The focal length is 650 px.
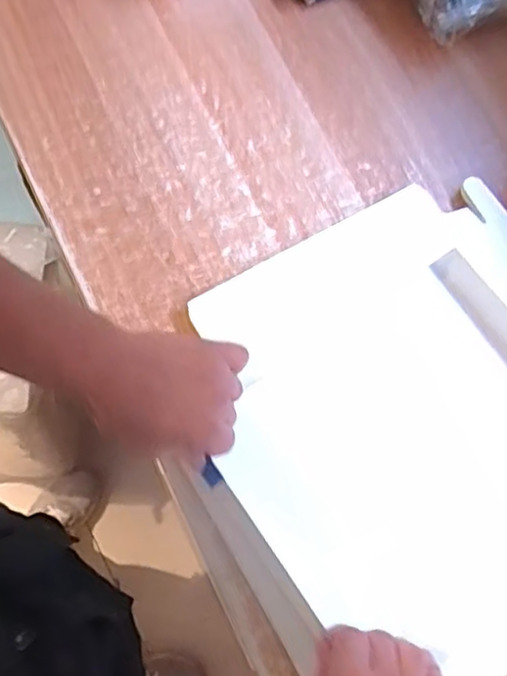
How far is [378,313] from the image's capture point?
525 mm

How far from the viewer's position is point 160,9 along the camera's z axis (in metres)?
0.616

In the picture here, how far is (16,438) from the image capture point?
89.8cm

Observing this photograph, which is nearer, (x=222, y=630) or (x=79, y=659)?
(x=79, y=659)

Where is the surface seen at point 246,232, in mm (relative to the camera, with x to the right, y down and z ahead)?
(-7, -88, 559)

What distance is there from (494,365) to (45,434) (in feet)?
2.804

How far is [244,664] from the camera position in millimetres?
1134

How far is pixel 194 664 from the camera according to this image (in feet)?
3.796

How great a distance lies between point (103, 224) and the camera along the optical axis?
21.46 inches

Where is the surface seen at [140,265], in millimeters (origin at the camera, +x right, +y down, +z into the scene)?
(-94, -59, 540)

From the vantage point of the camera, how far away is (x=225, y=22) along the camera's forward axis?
61.9cm

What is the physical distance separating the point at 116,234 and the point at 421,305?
10.02 inches

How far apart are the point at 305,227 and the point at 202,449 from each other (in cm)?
23.4

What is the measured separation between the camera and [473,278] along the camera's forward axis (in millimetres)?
523

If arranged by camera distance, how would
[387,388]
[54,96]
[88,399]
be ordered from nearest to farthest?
[88,399], [387,388], [54,96]

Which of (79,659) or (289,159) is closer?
(79,659)

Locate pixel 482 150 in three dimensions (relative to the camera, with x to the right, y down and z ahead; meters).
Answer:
(0.201, -0.164, 0.593)

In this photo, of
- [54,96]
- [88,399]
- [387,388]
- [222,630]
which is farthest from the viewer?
[222,630]

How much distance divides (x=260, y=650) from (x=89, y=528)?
831mm

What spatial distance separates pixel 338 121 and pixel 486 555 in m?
0.385

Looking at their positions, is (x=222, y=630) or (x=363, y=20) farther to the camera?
(x=222, y=630)

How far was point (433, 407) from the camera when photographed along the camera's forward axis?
520 millimetres

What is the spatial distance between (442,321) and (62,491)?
0.885 meters
